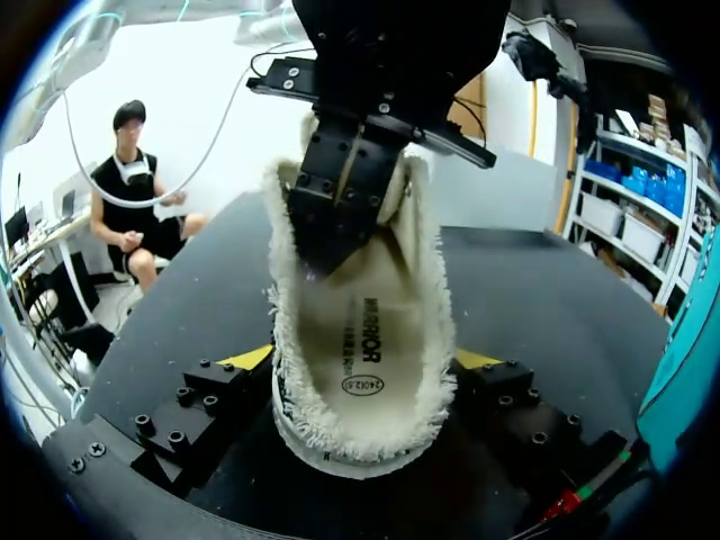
The spot at [290, 217] has a depth from the camera of 4.4 inches.
The camera's distance to the spot at [429, 291] comes out to 3.8 inches.
The vector from the spot at [290, 217] to the spot at [214, 129] has a length of 64.4 inches.
Between the spot at [271, 308] and the spot at [214, 129], the one that comes first in depth is the spot at [271, 308].
Straight-line distance, the spot at [196, 414] to the spot at [307, 189]: 4.1 inches.
